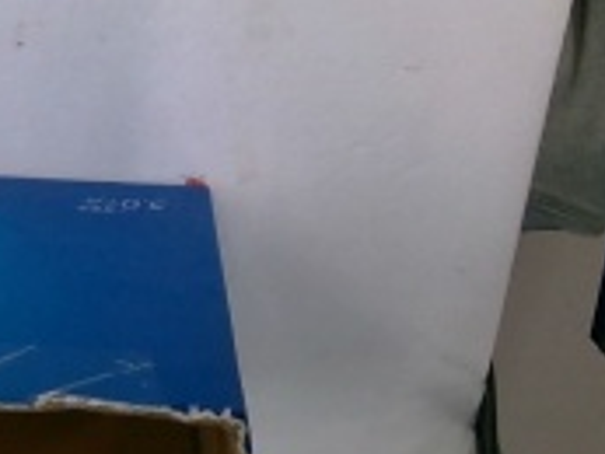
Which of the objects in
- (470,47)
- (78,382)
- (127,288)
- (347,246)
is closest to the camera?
(78,382)

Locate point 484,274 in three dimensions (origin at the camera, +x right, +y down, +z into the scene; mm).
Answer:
(83, 22, 372)

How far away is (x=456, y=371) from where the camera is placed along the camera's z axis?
390 mm

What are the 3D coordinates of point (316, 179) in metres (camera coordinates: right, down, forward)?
(0.005, -0.021, 0.338)

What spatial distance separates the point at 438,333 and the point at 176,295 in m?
0.188

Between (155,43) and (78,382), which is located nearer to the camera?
(78,382)

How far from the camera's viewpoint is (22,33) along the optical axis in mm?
290

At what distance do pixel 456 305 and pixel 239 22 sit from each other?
0.170 metres

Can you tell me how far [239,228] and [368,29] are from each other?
0.102 meters

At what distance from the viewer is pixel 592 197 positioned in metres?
0.489

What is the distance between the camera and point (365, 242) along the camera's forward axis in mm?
354

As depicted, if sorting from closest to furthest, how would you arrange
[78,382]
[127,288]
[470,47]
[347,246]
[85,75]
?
[78,382] < [127,288] < [85,75] < [470,47] < [347,246]

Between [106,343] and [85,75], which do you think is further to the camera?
[85,75]

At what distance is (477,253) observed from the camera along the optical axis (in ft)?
1.202

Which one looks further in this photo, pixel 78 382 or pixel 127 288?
pixel 127 288

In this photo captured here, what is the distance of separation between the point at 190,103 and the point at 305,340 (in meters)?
0.128

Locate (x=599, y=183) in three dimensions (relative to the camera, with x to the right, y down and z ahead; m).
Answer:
(0.176, -0.027, 0.483)

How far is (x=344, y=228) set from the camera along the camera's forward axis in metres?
0.349

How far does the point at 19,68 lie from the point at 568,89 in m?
0.313

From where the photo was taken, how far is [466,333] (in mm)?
383

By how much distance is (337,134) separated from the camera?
332 mm

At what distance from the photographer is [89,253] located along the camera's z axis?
0.804 feet

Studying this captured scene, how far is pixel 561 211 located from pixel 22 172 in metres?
0.336
